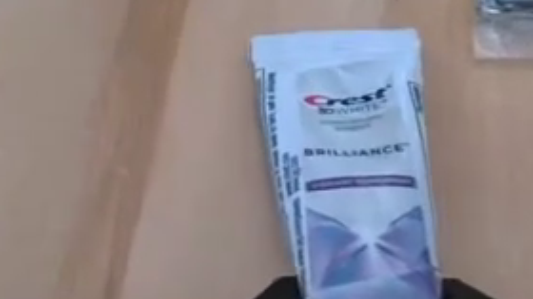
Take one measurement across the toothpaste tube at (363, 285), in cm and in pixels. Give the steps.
Physical span ~ 2.2 cm
Edges: (303, 291), (438, 279)
Span in pixels = sqrt((438 - 303)**2 + (291 - 279)**2) = 136 px
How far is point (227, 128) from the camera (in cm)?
13.2
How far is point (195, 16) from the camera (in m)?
0.15
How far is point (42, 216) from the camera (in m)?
0.12
